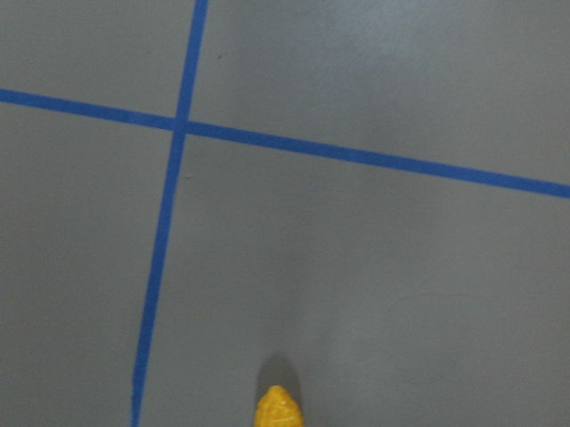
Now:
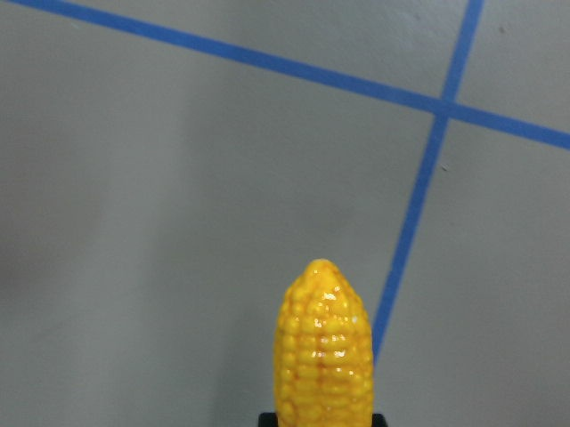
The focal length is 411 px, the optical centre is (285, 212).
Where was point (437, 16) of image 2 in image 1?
[166, 49]
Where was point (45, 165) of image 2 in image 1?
out of view
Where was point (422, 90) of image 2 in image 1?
[160, 112]
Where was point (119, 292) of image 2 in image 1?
out of view
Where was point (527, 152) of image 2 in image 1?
[253, 157]
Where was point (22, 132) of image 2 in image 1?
out of view
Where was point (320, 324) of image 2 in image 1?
out of view
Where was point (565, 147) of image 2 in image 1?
[284, 149]
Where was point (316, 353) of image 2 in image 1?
out of view
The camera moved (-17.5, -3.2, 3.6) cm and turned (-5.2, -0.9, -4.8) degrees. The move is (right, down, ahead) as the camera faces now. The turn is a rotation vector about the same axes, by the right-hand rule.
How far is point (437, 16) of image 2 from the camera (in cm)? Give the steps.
Match in image 1: (166, 49)
Lens distortion: small
Without the rotation = (166, 49) rotated by (5.2, 0.9, 4.8) degrees = (184, -5)
Parallax in x = 184 - 437 = -253 px
Pixels from centre = 184 - 285 = -101 px
Depth = (focal length * move right - pixels from centre * move ahead) / parallax = (411 * (-17.5) - (-101) * 3.6) / (-253) = (-7192.5 - (-363.6)) / (-253) = -6828.9 / (-253) = 27.0 cm
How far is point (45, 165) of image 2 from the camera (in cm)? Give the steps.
Match in image 1: out of view, so can't triangulate
Estimated depth ≈ 30.2 cm
